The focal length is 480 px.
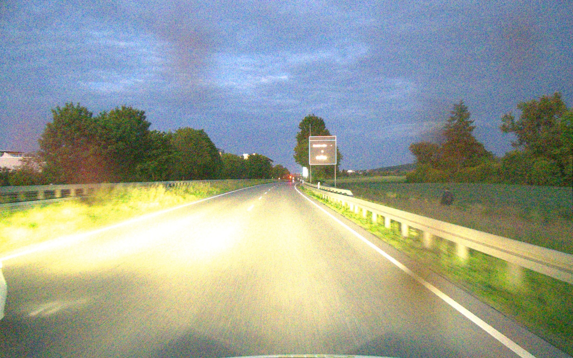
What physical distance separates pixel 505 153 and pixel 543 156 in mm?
9429

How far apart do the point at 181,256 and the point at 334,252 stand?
3.07 m

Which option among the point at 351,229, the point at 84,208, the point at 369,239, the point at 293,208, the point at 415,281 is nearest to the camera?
the point at 415,281

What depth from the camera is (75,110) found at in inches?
2118

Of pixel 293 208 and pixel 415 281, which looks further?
pixel 293 208

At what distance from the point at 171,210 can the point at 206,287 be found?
1560 centimetres

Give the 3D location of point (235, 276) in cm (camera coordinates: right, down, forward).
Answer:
(-87, 148, 748)

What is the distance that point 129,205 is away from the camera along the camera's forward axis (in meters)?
19.9

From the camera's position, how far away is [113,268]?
801cm

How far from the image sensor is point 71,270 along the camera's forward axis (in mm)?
7800

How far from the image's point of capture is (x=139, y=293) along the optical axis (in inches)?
249

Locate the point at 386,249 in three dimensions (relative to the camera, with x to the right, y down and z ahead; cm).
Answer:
(205, 151, 1037)

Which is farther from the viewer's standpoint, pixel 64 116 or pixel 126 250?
pixel 64 116

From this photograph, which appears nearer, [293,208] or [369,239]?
[369,239]

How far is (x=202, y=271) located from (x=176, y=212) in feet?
42.6

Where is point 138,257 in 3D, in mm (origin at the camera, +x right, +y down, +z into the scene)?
(-2876, 1466, 9099)

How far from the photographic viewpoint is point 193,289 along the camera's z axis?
6.60m

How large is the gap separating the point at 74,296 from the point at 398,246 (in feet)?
23.3

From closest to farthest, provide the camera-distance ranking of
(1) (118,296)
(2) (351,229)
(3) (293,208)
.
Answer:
(1) (118,296), (2) (351,229), (3) (293,208)

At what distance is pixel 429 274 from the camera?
7.78 m

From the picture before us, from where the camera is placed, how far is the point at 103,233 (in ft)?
41.9

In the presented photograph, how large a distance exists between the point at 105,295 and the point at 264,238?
20.0ft

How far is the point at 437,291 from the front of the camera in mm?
6484
